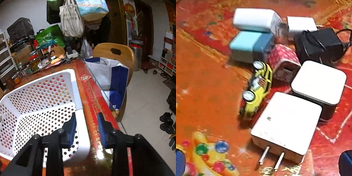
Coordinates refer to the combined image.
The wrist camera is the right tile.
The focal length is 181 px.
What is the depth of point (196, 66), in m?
0.245
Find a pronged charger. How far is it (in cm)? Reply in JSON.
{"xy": [286, 132], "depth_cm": 13.9}
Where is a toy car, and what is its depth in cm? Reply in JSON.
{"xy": [257, 92], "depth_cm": 16.2}
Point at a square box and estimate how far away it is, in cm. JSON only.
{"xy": [318, 86], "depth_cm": 15.9}
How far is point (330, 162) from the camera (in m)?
0.147
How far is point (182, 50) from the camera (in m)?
0.276
